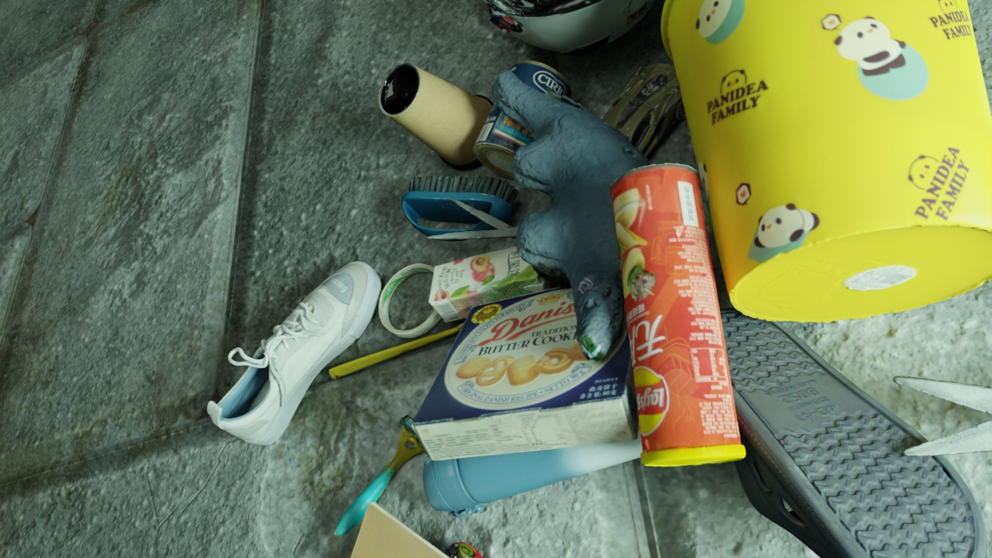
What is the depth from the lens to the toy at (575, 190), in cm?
65.3
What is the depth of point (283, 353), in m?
0.753
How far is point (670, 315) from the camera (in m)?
0.487
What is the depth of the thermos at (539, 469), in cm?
62.3
